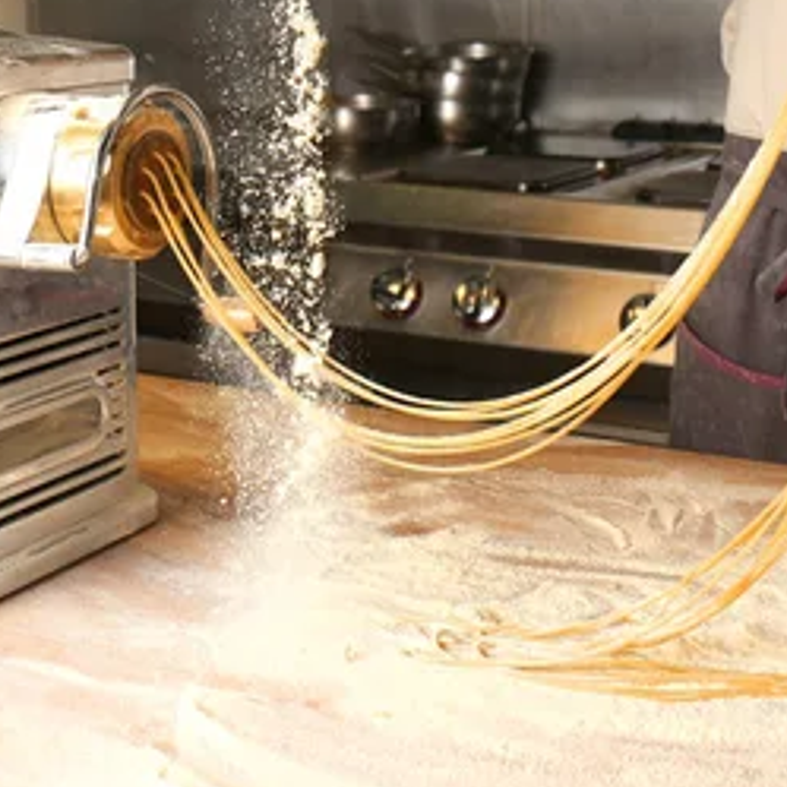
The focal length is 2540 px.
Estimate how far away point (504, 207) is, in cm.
230.3
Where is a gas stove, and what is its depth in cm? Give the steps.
Location: (507, 257)
Edge pixels: (146, 333), (703, 219)
Span in the image = √((703 − 146)² + (333 − 219)²) = 569 px
True span ≈ 51.9 cm
Depth = focal length × true span ÷ span in the image = 2540 × 51.9 ÷ 569 = 231.7 cm
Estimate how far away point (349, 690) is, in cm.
127.5
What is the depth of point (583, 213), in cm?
226.6
